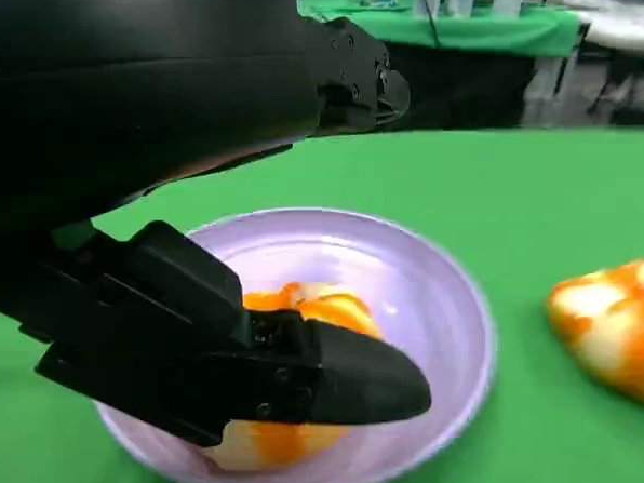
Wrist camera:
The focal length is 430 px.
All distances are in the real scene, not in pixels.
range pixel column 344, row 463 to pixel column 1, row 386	177 millimetres
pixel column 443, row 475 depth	170 millimetres
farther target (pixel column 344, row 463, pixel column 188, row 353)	Pixel column 344, row 463
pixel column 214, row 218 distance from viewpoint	353 millimetres
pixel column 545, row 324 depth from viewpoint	241 millimetres
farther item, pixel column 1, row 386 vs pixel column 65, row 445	Pixel column 1, row 386
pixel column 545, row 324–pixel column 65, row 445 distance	251 millimetres
